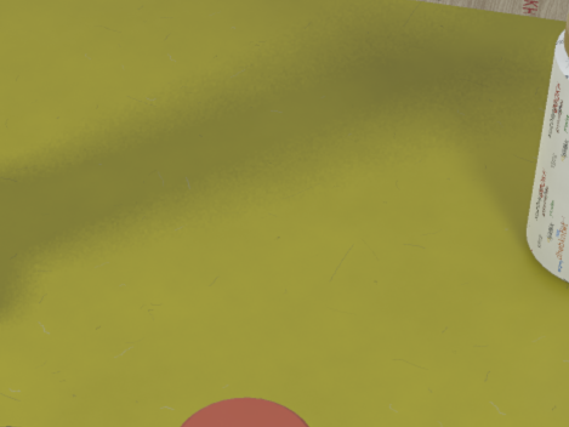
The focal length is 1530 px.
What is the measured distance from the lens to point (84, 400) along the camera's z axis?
77.9cm

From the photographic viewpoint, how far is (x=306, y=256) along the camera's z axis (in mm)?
856

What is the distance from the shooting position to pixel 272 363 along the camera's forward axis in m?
0.798

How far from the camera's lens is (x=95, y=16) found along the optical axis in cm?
101.9

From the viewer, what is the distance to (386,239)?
86.6 centimetres

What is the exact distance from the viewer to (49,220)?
876mm

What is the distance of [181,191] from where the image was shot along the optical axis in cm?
89.5
